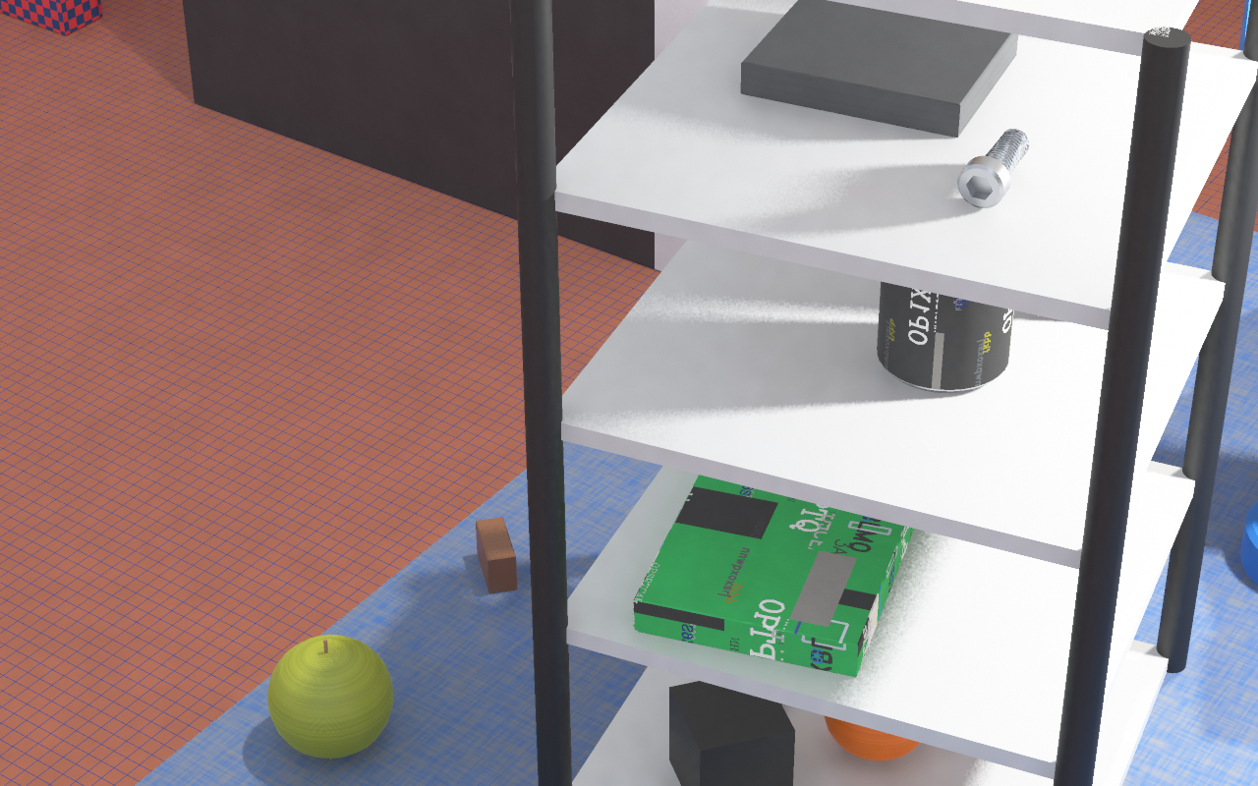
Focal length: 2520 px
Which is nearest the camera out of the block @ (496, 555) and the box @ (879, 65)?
box
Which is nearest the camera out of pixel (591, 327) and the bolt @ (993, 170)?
bolt @ (993, 170)
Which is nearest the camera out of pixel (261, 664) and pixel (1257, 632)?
pixel (1257, 632)
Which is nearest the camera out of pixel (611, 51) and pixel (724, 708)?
pixel (724, 708)
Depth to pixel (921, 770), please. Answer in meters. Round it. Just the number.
1.6
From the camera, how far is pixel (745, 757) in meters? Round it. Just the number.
1.5
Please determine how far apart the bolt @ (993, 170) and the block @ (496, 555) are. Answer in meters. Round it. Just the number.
0.6
